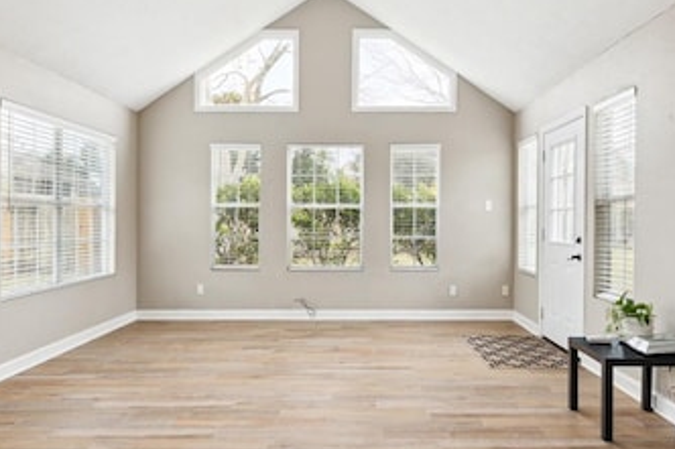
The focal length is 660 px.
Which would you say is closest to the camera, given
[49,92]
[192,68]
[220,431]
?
[220,431]

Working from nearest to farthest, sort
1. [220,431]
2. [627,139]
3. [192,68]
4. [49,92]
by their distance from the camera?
[220,431]
[627,139]
[49,92]
[192,68]

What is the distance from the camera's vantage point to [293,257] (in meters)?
7.84

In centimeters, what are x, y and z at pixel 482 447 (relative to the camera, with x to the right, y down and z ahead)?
(74, 113, 326)

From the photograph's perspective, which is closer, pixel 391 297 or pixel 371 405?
pixel 371 405

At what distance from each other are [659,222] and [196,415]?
9.82 ft

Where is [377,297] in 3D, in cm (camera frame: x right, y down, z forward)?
(48, 87, 778)

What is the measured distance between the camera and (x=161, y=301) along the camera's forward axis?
7.86m

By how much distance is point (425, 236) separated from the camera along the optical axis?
7.82m

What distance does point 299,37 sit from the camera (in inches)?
311

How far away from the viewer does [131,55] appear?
620 cm

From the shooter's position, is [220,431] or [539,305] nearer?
[220,431]

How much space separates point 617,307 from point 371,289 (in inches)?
165

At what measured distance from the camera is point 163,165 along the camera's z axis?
25.9 ft

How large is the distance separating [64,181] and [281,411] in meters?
3.29

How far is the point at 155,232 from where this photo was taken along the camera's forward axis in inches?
311

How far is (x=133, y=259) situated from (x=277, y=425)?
4610 millimetres

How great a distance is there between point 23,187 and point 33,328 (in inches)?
43.8

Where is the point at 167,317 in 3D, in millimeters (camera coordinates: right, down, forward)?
(-1973, 1107, 7838)

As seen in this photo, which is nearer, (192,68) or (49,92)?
(49,92)

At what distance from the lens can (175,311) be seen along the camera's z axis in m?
7.85

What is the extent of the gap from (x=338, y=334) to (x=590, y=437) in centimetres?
362

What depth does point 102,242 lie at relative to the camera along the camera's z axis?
6958mm
